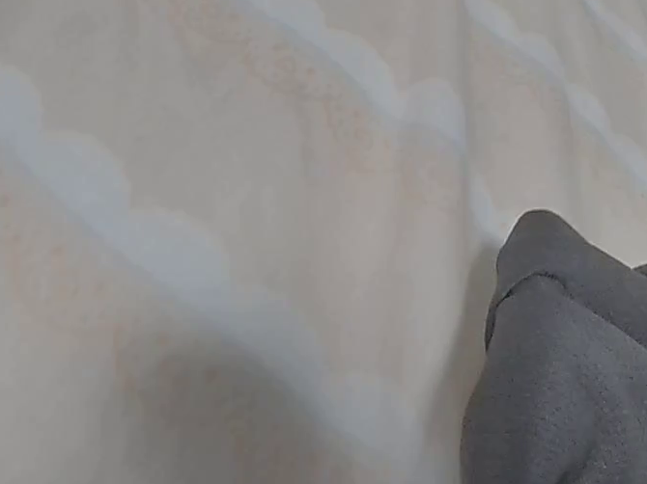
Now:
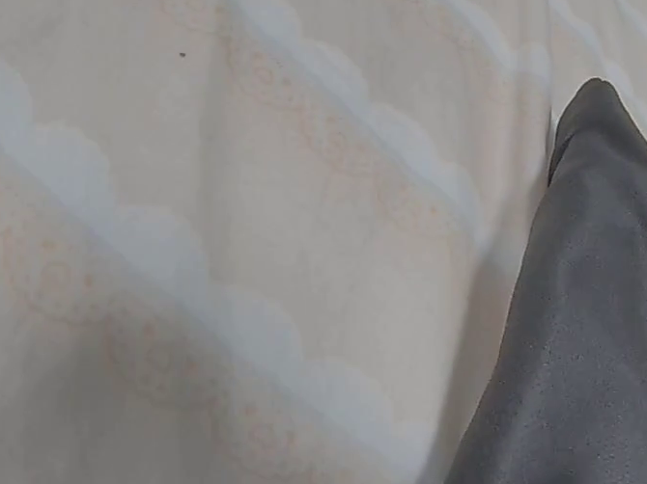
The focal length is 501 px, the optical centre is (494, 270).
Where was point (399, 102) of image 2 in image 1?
[175, 203]
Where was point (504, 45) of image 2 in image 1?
[385, 85]
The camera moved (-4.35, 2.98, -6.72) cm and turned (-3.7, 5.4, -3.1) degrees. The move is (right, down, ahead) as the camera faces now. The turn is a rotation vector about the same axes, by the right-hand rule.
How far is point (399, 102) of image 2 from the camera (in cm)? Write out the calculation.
Match in image 1: (175, 203)
Lens distortion: too large to triangulate
Depth by eye: about 15.2 cm
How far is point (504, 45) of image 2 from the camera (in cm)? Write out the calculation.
Match in image 1: (385, 85)
Lens distortion: too large to triangulate
Depth by eye: about 19.3 cm
